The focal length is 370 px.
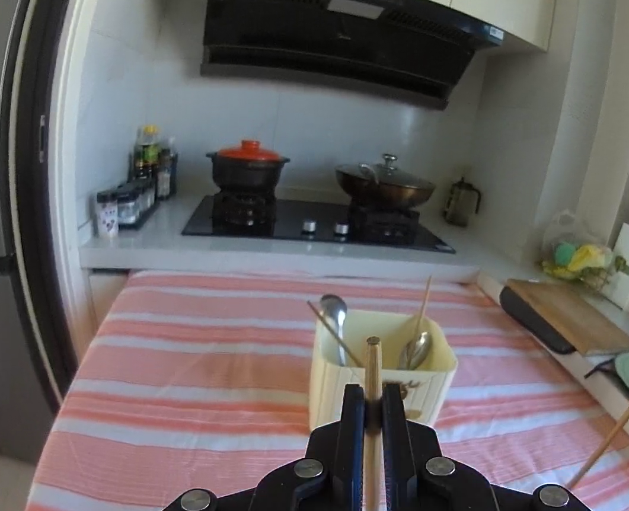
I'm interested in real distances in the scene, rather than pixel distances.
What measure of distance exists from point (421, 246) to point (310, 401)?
66.7 centimetres

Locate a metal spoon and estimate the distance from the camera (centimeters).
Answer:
(334, 318), 46.4 centimeters

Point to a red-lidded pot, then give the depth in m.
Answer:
(248, 166), 0.972 m

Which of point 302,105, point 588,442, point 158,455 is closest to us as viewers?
point 158,455

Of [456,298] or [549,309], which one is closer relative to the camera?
[549,309]

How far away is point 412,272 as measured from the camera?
89.2cm

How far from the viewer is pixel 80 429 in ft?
1.164

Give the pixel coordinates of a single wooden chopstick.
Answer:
(372,443)

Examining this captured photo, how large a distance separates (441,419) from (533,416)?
0.163 m

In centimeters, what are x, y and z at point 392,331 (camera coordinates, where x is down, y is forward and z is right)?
(10.2, 47.9, 10.5)

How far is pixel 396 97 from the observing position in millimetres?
1208

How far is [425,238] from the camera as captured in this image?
42.80 inches

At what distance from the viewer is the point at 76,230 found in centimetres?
71.9

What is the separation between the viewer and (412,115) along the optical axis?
1313 mm

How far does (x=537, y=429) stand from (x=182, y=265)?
76.7 cm

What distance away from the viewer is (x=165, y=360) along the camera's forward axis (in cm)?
51.0

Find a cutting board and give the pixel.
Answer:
(574, 313)

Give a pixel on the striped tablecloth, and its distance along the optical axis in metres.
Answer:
(182,383), 0.467 metres

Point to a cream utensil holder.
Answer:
(389, 374)

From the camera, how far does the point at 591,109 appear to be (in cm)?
86.6

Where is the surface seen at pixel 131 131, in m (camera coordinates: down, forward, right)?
(-0.409, 1.034, -0.599)

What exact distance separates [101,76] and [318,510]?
38.63 inches

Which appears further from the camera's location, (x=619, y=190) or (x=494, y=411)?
(x=619, y=190)
